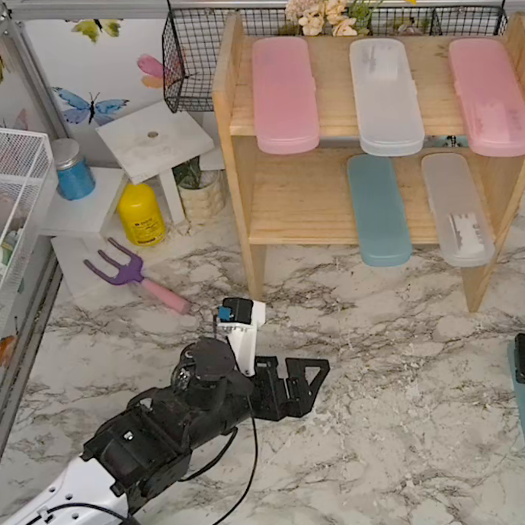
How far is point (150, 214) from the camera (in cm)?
103.6
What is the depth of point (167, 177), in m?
1.05
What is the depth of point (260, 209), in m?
0.90
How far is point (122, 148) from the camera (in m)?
0.96
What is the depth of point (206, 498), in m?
0.83
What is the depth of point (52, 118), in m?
1.12
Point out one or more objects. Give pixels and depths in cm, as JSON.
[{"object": "blue glitter jar", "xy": [75, 178], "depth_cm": 95.9}, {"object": "small potted plant", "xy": [202, 192], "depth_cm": 109.1}, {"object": "black wire basket", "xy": [193, 13], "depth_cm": 94.3}, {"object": "white step block", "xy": [73, 226], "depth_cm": 96.7}, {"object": "yellow bottle", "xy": [140, 218], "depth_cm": 103.5}, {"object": "artificial flowers bunch", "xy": [315, 13], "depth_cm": 83.9}]
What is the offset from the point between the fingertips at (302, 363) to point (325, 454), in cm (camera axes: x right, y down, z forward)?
3.2, 16.0, 9.9
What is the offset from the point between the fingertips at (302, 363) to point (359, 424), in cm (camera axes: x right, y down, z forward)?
8.4, 12.4, 12.7
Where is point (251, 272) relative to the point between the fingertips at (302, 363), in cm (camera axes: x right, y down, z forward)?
-8.9, -11.0, 16.0
